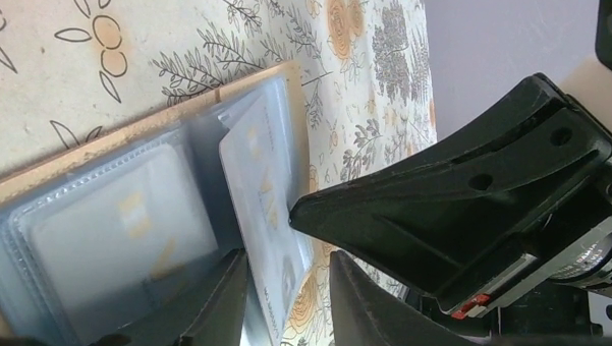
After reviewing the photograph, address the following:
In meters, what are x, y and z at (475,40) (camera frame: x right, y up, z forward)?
(0.246, 0.193, 0.656)

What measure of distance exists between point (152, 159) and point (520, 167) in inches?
5.35

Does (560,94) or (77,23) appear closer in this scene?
(77,23)

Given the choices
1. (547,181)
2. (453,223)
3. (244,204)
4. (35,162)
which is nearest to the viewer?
(35,162)

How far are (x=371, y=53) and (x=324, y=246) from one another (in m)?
0.182

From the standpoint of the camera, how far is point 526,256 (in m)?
0.181

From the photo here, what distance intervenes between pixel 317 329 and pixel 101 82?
170 mm

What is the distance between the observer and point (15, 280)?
87mm

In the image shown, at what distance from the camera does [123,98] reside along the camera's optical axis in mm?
124

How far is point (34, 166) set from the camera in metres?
0.097

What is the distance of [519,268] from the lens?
186mm

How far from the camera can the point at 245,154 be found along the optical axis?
0.152 m

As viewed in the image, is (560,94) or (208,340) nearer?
(208,340)

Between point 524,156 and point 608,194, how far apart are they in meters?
0.033

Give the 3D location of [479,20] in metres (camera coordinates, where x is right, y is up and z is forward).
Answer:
(0.248, 0.218, 0.647)

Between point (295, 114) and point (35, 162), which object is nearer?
point (35, 162)

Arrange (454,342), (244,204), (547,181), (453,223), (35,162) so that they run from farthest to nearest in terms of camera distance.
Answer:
1. (453,223)
2. (547,181)
3. (244,204)
4. (35,162)
5. (454,342)

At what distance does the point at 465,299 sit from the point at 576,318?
9.53 inches

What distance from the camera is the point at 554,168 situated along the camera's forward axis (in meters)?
0.164

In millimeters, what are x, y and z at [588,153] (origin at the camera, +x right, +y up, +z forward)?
(102, 7, 160)

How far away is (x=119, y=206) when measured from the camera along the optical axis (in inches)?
4.34

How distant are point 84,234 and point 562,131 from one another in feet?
0.553

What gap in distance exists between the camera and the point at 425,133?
0.565 meters
